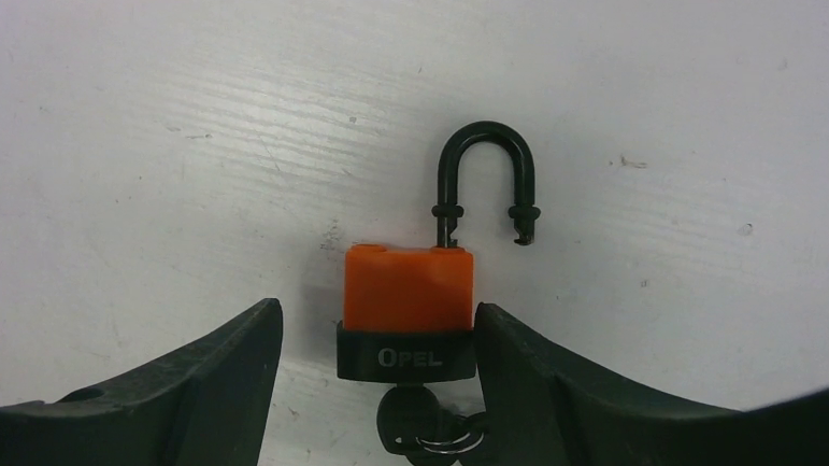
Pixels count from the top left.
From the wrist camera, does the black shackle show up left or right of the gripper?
Right.
